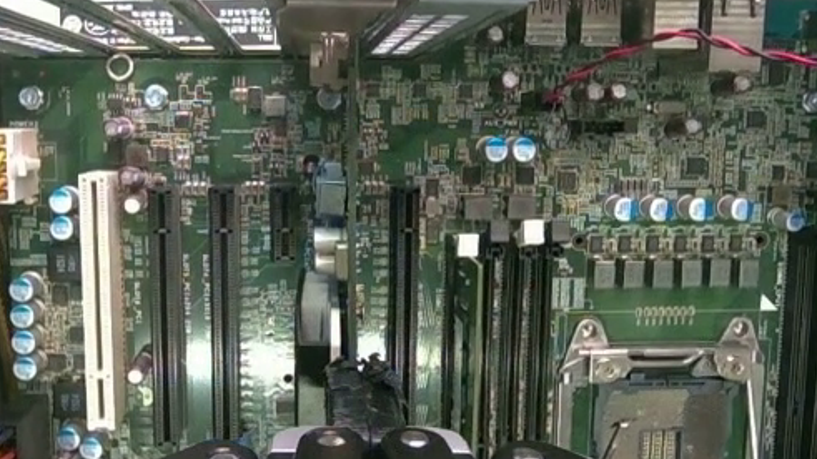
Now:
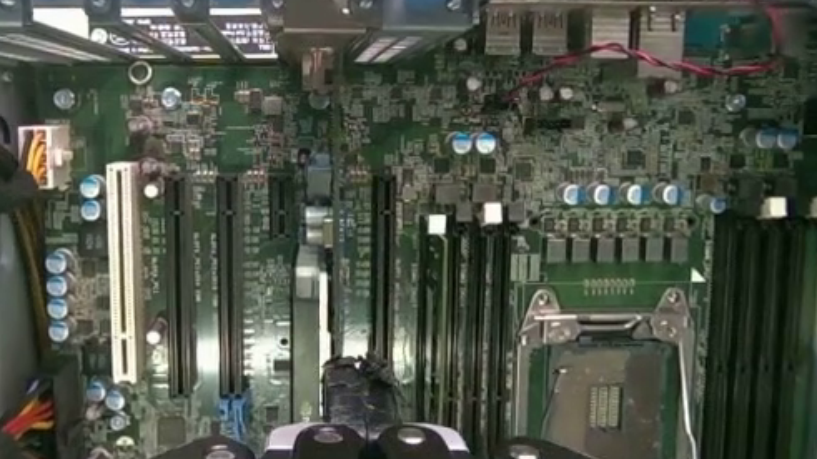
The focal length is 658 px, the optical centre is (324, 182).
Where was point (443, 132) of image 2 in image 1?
[473, 136]
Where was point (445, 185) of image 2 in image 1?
[475, 198]
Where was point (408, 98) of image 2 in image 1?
[433, 97]
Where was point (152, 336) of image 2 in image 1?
[134, 374]
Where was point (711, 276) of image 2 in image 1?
[783, 304]
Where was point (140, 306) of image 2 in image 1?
[120, 339]
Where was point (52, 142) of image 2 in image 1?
[14, 148]
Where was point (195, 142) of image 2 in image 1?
[184, 148]
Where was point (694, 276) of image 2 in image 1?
[764, 304]
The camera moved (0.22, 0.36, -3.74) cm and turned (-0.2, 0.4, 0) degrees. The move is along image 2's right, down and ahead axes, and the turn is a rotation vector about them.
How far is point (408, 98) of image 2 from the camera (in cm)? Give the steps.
Match in image 1: (433, 97)
Lens distortion: small
Corrected for the turn = (433, 97) rotated by (0.2, -0.4, 0) degrees = (428, 95)
Shift in x = 428 - 408 = 20 px
Pixels from centre = 428 - 324 = 104 px
Depth = (focal length · move right - pixels from centre · move ahead) / shift = (658 · 0.22 - 104 · (-3.74)) / 20 = (144.76 - (-388.96)) / 20 = 533.72 / 20 = 26.7 cm
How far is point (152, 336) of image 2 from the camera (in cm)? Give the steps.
Match in image 1: (134, 374)
Lens distortion: small
Corrected for the turn = (134, 374) rotated by (0.2, -0.4, 0) degrees = (129, 372)
Shift in y = 372 - 336 = 36 px
Pixels from centre = 372 - 182 = 190 px
Depth = (focal length · move down - pixels from centre · move ahead) / shift = (658 · 0.36 - 190 · (-3.74)) / 36 = (236.88 - (-710.6)) / 36 = 947.48 / 36 = 26.3 cm
